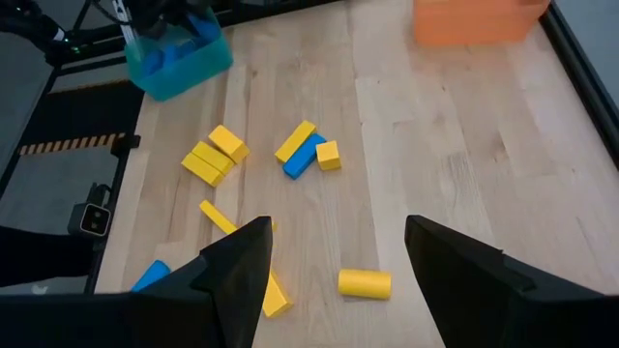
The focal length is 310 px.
Which direction, left or right, should a viewer glance to move from the blue block at pixel x=304, y=156 over to the short yellow block at pixel x=198, y=167 in this picture? Answer: left
From the camera's view, which side of the blue block at pixel x=304, y=156 should I push, right or left, to slide it toward the short yellow block at pixel x=198, y=167? Answer: right
